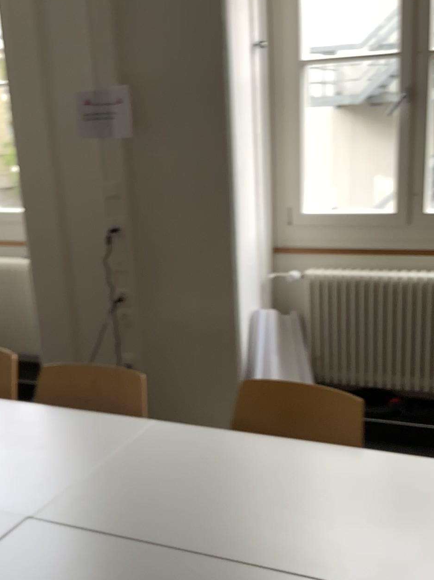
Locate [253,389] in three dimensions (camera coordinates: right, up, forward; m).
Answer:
(0.11, -0.31, 2.32)

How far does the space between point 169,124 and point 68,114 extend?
0.53 metres

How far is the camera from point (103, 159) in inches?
144

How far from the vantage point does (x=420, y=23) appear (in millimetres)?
3521

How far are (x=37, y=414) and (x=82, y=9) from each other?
80.1 inches

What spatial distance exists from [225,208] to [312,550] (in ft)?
7.42

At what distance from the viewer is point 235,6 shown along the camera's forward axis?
3.56 meters

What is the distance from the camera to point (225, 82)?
3469 mm

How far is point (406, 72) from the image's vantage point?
358 centimetres

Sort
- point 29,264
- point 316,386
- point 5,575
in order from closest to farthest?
point 5,575 < point 316,386 < point 29,264

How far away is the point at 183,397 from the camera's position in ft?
12.4

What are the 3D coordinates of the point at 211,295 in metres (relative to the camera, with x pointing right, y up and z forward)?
(-0.03, -0.03, 3.65)

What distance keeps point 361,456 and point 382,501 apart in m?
0.24

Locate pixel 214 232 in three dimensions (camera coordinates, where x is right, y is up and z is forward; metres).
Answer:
(-0.01, 0.27, 3.58)

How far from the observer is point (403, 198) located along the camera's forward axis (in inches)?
149

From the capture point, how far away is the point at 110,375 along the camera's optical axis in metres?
2.49

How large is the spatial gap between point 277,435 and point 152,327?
167 cm

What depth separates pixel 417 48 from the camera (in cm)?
354

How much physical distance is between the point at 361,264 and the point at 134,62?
1.48 metres

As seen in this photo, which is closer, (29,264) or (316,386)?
(316,386)

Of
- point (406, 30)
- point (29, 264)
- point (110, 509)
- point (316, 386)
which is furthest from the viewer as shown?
point (29, 264)

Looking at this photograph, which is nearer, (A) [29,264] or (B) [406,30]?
(B) [406,30]
